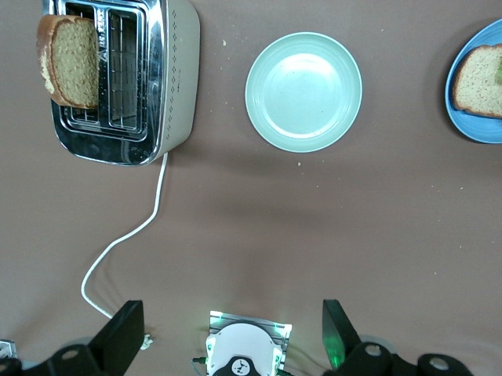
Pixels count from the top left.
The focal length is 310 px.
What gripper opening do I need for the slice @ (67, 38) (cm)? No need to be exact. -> 7 cm
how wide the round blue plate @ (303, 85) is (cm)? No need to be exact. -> 20 cm
